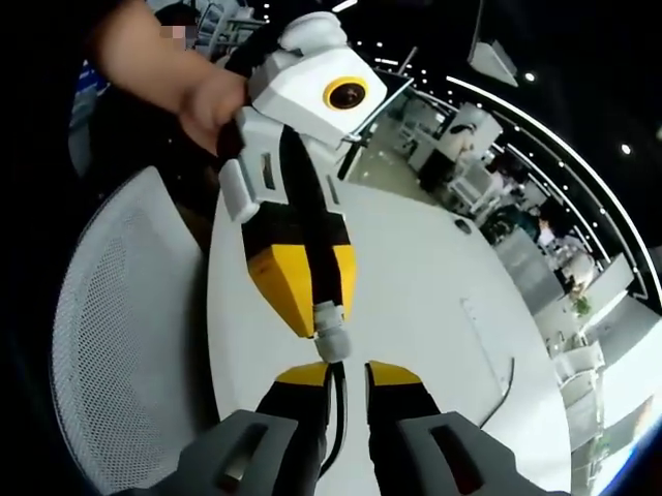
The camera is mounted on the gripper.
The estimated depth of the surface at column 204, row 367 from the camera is 222 mm.
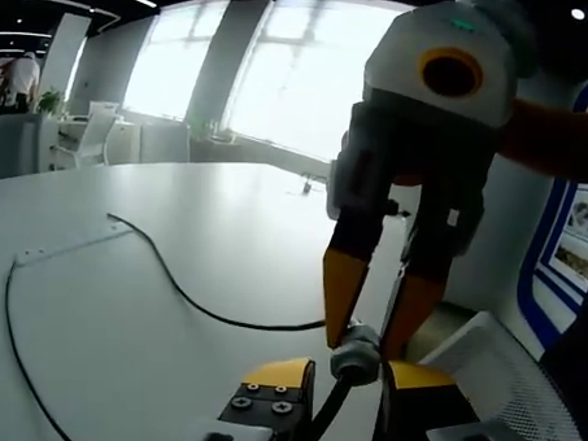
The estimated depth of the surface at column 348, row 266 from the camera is 128 mm.
